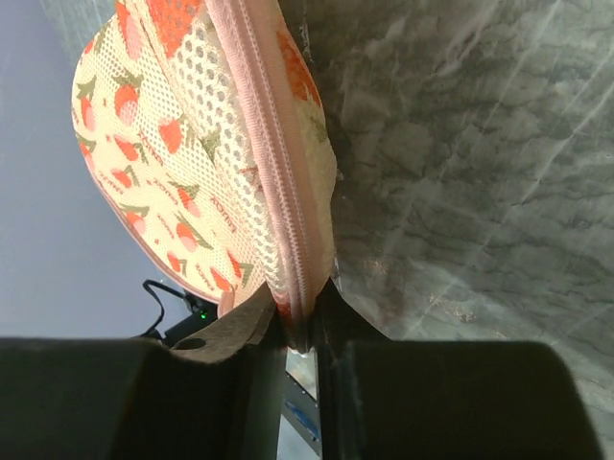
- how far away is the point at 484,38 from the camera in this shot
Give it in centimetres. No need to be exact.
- Around 9 cm
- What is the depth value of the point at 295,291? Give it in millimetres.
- Around 107 mm
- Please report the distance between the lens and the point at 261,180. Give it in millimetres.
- Around 95 mm
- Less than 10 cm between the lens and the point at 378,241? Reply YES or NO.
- NO
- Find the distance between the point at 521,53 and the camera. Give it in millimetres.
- Around 88 mm
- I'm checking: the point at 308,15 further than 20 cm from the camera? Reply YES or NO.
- NO
